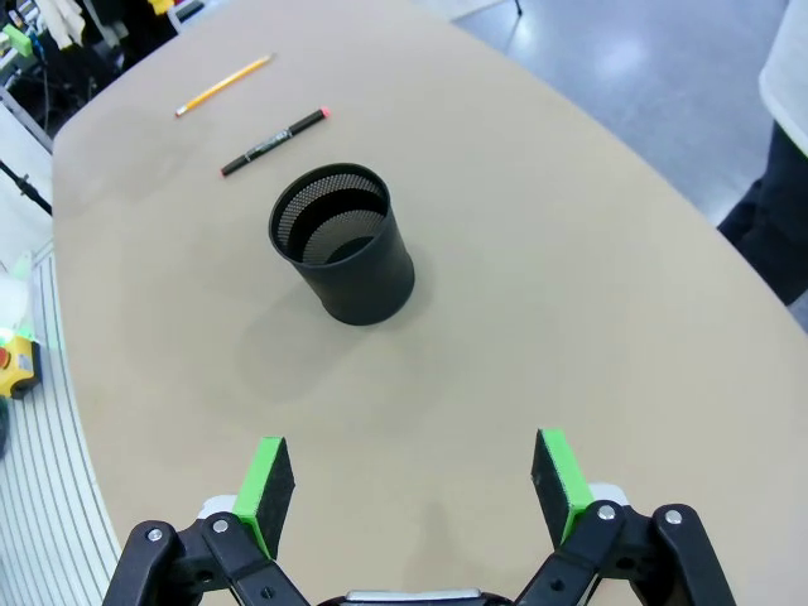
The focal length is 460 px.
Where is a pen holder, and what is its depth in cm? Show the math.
Location: (332, 224)
Opposite edges: (299, 179), (403, 305)
Apparent size = √((403 − 299)² + (305 − 179)²) = 163 px
Actual size ≈ 12.3 cm
Depth = focal length × actual size ÷ apparent size = 460 × 12.3 ÷ 163 = 34.7 cm
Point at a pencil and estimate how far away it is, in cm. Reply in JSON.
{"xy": [254, 66], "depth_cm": 53.7}
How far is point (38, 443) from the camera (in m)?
0.53
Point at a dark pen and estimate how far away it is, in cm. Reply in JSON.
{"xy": [321, 114], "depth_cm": 46.0}
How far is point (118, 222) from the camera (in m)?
0.47
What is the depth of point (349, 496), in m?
0.31
